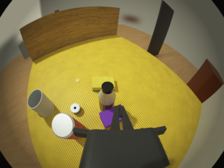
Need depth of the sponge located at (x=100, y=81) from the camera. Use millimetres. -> 356 millimetres
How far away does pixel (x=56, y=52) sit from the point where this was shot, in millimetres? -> 551 millimetres
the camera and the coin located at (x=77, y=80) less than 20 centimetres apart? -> no
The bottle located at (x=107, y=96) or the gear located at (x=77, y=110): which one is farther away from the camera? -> the gear
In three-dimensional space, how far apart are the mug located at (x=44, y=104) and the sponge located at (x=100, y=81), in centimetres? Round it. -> 26 centimetres
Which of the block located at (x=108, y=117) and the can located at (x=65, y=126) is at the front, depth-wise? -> the can
